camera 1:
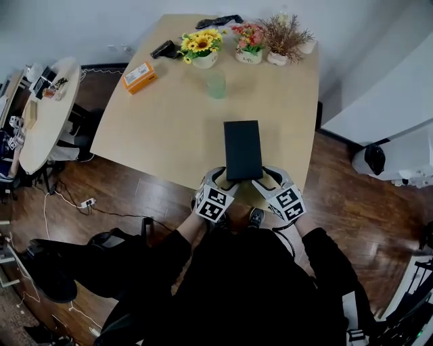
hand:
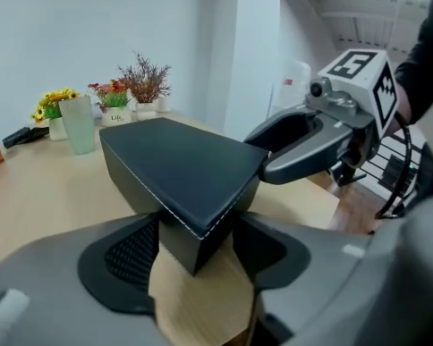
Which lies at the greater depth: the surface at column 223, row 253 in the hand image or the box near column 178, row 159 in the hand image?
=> the surface at column 223, row 253 in the hand image
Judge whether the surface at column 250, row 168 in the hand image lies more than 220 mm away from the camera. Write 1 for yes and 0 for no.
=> 0
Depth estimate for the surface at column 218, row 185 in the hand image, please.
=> Roughly 95 mm from the viewpoint.
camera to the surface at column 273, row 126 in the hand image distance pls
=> The camera is 167 mm from the surface at column 273, row 126 in the hand image.
